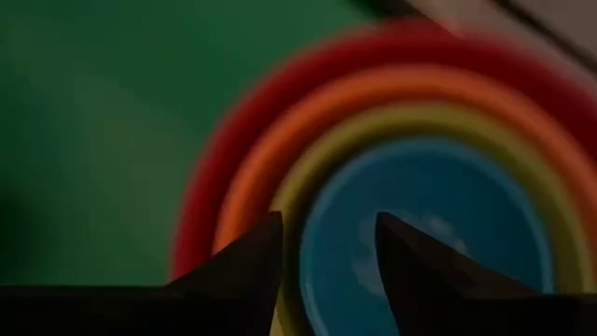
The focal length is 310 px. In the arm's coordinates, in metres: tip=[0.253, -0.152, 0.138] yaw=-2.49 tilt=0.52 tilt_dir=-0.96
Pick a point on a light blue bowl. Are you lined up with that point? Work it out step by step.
Light blue bowl: pixel (423, 178)
Spot straight below the gripper: (315, 220)
Offset right in the picture: about 0.071 m
Offset up in the picture: about 0.026 m
Picture right, in the arm's axes = (cos(yaw), sin(yaw)) = (cos(-2.49), sin(-2.49)) = (-0.795, -0.606)
Picture up, in the arm's axes = (-sin(yaw), cos(yaw)) = (0.606, -0.795)
Move = offset right * picture right + offset up * picture up = 0.071 * (-0.795, -0.606) + 0.026 * (0.606, -0.795) = (-0.041, -0.064) m
New position = tip + move = (0.253, -0.152) + (-0.041, -0.064) = (0.212, -0.216) m
Distance to move = sqrt((-0.041)^2 + (-0.064)^2) = 0.076 m
Lined up (within 0.02 m)? 0.076 >= 0.02, so no
